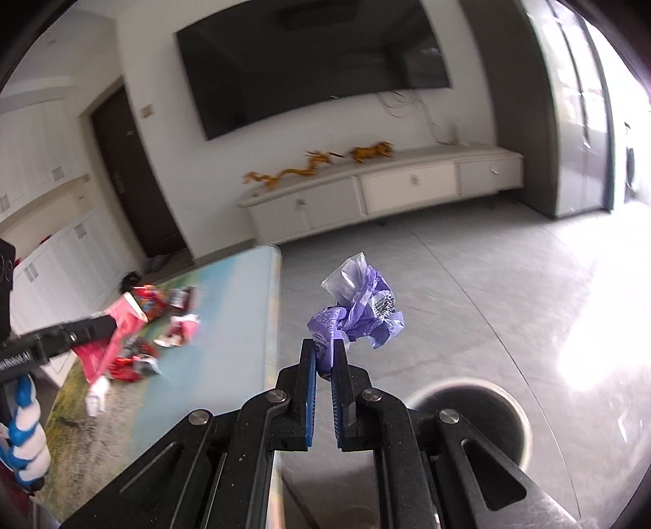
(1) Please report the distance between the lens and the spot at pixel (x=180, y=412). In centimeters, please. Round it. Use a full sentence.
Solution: The spot at pixel (x=180, y=412) has a depth from the camera of 22 cm.
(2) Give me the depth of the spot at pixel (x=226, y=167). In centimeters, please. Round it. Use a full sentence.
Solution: The distance between the lens and the spot at pixel (x=226, y=167) is 137 cm.
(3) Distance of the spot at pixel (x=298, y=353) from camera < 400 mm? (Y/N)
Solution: N
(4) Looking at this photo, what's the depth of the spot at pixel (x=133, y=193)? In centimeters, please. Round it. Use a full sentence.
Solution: Measured from the camera, the spot at pixel (x=133, y=193) is 191 cm away.
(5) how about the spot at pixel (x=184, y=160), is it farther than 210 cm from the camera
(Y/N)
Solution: N
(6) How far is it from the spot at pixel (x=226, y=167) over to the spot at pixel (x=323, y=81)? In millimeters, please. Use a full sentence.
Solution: The spot at pixel (x=226, y=167) and the spot at pixel (x=323, y=81) are 794 mm apart.
